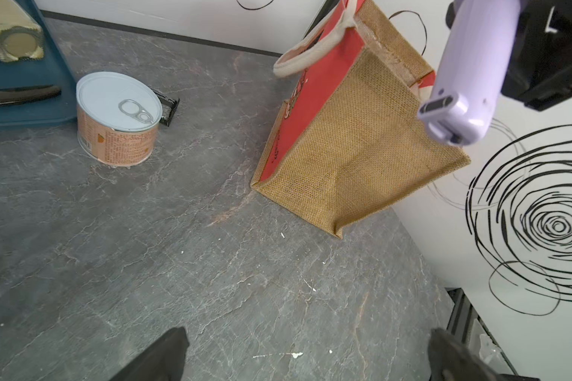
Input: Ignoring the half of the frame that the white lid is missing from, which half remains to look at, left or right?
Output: left
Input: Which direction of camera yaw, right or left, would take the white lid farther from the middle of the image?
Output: right
